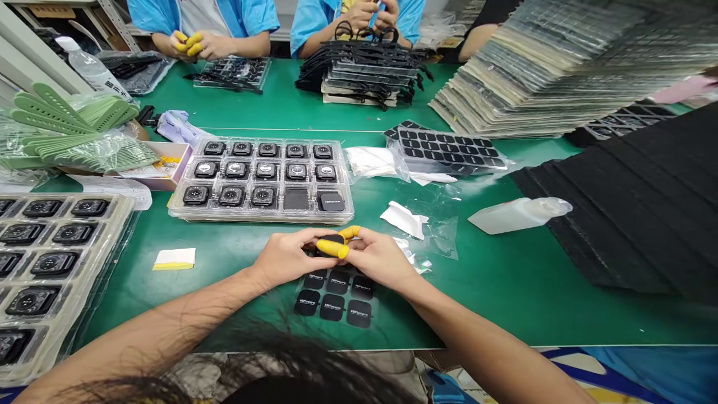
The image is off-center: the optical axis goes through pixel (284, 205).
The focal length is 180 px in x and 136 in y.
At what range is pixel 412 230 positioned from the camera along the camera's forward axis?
1.102ft

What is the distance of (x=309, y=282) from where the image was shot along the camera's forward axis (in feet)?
0.885

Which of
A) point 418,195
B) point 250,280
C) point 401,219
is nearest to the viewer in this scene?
point 250,280

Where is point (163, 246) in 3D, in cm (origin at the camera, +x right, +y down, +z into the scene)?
(-21.1, 9.5, 31.0)

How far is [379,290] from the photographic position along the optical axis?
287 millimetres

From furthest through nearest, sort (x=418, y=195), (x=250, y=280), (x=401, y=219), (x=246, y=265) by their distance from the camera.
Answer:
(x=418, y=195) → (x=401, y=219) → (x=246, y=265) → (x=250, y=280)

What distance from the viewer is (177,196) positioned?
0.976 feet

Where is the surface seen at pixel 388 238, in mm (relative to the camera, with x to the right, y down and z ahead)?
(144, 60, 246)

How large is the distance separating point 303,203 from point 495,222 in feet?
1.175

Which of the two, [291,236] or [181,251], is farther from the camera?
[181,251]

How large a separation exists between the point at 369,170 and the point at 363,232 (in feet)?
0.700

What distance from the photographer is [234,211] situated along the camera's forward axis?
0.977 feet

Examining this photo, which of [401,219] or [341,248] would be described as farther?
[401,219]

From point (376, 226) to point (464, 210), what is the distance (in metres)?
0.208

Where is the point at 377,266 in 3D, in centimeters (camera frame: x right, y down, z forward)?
(12.1, 10.4, 23.0)

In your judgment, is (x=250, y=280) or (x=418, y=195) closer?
(x=250, y=280)

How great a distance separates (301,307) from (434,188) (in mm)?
428

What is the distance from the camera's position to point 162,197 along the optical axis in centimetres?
36.3

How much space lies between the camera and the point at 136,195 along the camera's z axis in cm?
34.8

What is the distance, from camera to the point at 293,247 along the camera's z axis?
0.236m

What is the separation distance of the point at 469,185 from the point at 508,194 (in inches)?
3.37

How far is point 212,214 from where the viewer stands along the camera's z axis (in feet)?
0.971

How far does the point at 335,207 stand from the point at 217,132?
0.406 meters
